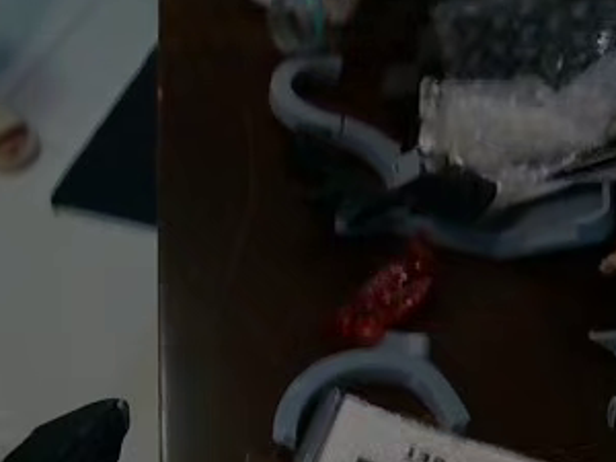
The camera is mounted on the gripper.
(1) Figure out whether the spot at pixel [11, 113] or the spot at pixel [370, 298] is nearer the camera.
Solution: spot at pixel [370, 298]
(2) Quick one: depth of the spot at pixel [555, 136] (cm)? Number only.
Solution: 30.9
(3) Of the two, the spot at pixel [541, 241] and the spot at pixel [253, 21], which is closest to the camera?
Solution: spot at pixel [541, 241]
(4) Is the camera closer to the spot at pixel [592, 247] than to the spot at pixel [296, 37]? Answer yes or no.
Solution: yes
(5) How far apart are the spot at pixel [555, 136] and the spot at pixel [11, 113] in real space, point to point (cm)? Number only.
Solution: 113.1
